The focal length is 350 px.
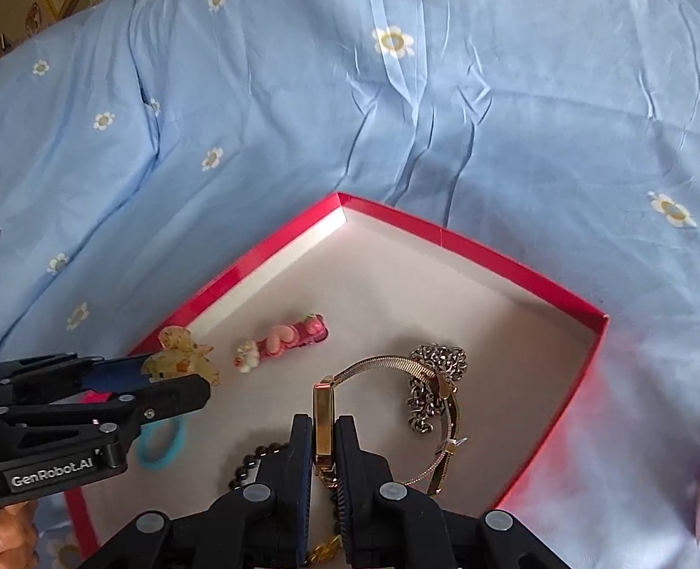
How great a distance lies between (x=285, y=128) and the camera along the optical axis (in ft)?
1.41

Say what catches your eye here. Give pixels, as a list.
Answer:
- gold mesh-band watch (324, 421)
- silver chain (442, 366)

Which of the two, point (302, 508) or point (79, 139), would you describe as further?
point (79, 139)

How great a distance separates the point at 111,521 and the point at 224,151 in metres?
0.50

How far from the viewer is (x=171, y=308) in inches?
10.58

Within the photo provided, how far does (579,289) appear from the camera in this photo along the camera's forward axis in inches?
6.84

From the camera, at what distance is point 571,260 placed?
186 mm

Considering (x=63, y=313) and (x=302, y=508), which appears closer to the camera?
(x=302, y=508)

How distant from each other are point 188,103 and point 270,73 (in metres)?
0.22

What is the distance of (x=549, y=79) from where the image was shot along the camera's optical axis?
272 millimetres

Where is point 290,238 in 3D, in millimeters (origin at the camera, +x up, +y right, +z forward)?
(34, -43, 254)

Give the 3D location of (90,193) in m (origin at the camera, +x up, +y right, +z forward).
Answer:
(0.199, -0.492, 0.520)

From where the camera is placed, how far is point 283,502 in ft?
0.22

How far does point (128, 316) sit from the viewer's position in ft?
0.98

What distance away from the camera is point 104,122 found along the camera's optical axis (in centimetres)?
54.8

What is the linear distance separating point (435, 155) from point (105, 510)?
0.40m

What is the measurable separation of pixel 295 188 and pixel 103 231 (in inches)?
15.66

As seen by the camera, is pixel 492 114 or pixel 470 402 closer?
pixel 470 402
